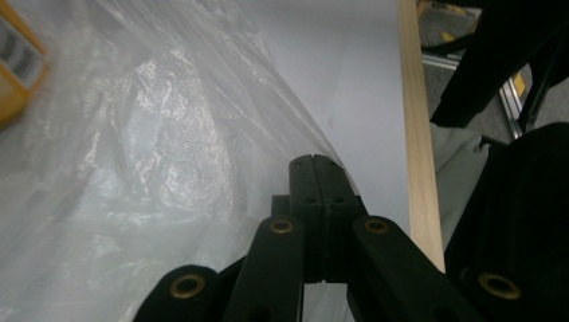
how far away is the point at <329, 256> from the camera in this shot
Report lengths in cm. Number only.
7.9
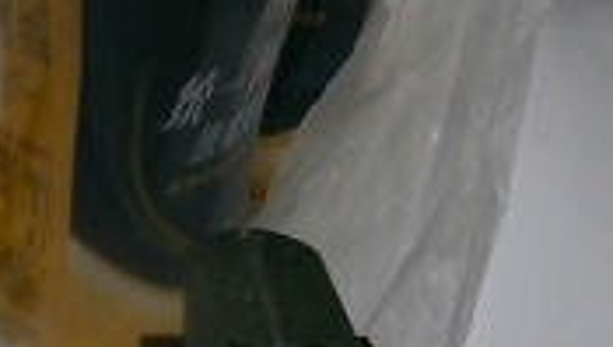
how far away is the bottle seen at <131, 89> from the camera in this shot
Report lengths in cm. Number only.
10.6
